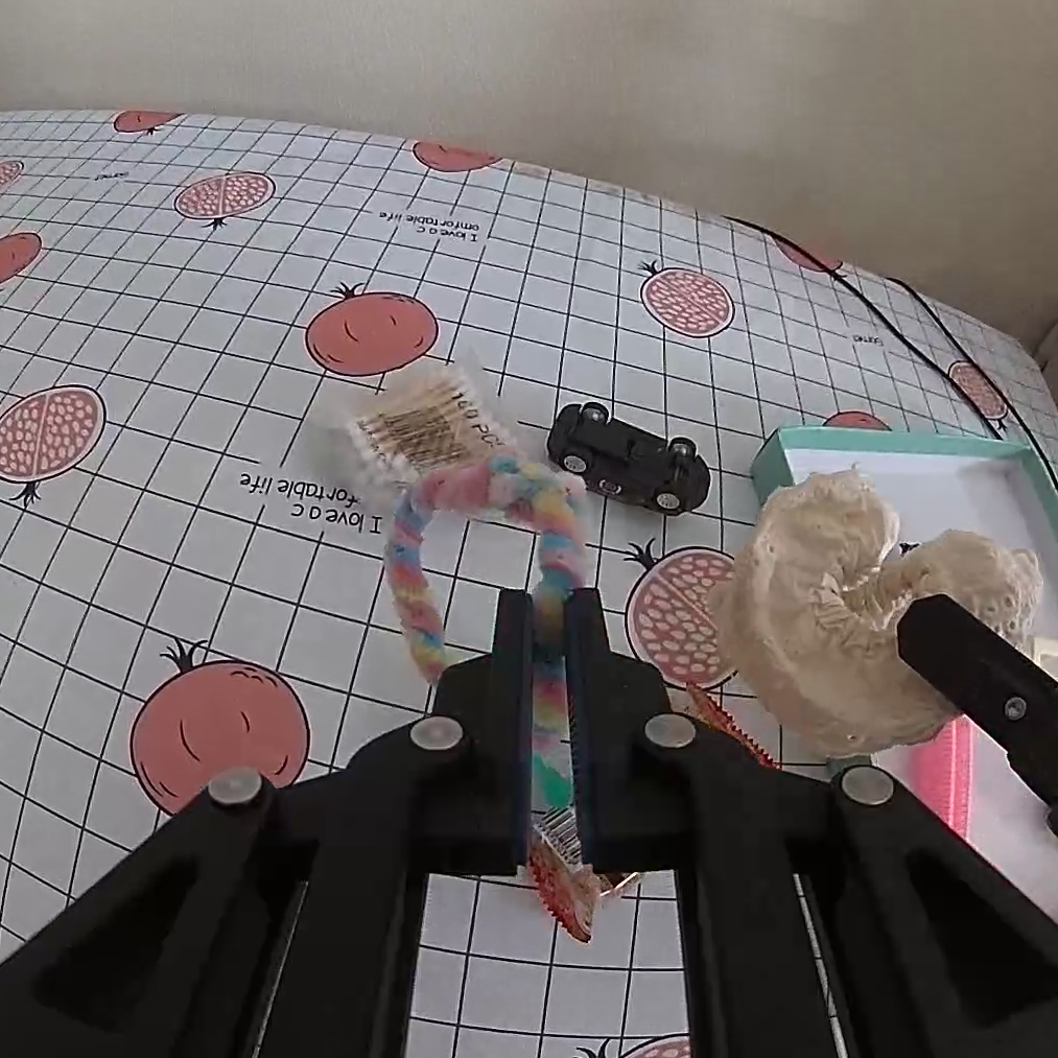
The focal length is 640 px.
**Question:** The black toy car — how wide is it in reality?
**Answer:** Maybe 33 mm.

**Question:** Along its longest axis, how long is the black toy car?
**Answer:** Probably 75 mm.

